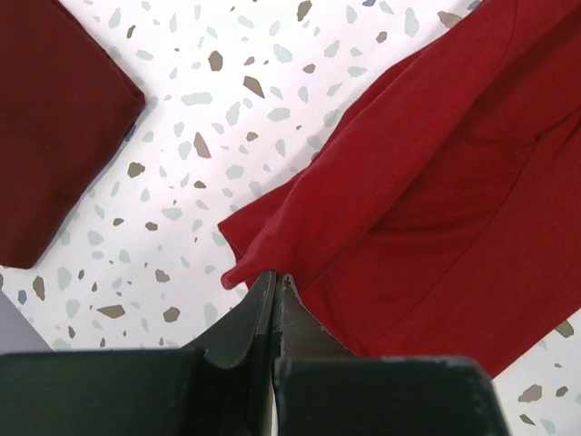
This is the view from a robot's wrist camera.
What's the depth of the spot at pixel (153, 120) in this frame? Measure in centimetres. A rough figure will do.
34 centimetres

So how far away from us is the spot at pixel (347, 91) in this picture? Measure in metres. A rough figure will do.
0.31 metres

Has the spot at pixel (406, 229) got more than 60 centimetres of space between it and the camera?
Nope

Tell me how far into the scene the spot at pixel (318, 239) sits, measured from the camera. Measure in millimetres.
159 millimetres

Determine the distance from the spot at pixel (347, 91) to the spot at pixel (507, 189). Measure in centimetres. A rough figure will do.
15 centimetres

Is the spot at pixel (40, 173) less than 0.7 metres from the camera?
Yep

